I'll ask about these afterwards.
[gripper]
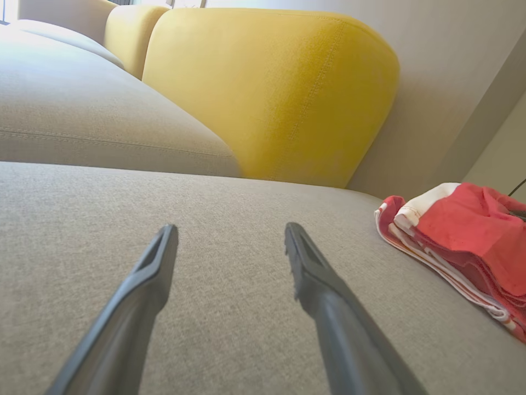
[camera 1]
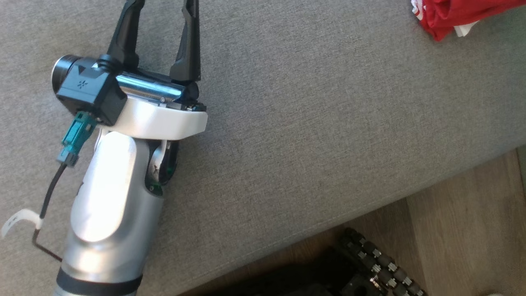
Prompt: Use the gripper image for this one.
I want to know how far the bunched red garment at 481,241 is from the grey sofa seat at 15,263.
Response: 337 mm.

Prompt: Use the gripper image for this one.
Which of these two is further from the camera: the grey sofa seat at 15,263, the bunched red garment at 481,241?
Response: The bunched red garment.

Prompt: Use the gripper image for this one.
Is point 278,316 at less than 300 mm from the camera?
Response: Yep.

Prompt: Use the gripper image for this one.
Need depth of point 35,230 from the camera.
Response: 124 mm.

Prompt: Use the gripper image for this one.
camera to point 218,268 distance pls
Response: 154 mm.

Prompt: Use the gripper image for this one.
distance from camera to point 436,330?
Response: 193 mm.

